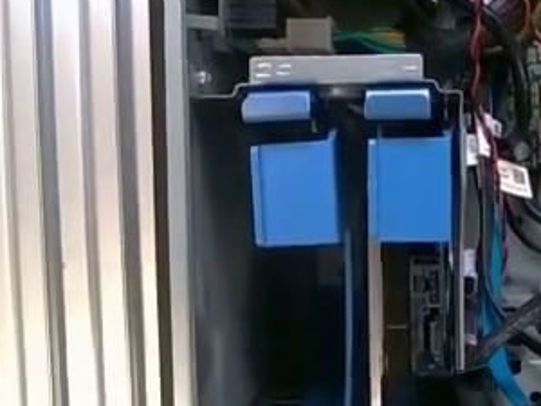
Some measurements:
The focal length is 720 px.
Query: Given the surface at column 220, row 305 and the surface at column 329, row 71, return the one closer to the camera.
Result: The surface at column 329, row 71
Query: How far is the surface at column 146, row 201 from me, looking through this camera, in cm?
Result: 35.1 centimetres
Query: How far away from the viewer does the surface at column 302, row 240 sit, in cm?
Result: 18.4 centimetres
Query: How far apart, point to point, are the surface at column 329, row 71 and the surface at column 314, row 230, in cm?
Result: 4.0 centimetres
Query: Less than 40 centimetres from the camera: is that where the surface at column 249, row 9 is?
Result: Yes
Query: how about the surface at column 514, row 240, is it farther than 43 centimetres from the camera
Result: No
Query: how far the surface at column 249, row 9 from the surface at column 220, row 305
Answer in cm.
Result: 8.7 centimetres
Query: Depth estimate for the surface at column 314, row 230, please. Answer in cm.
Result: 18.4 centimetres
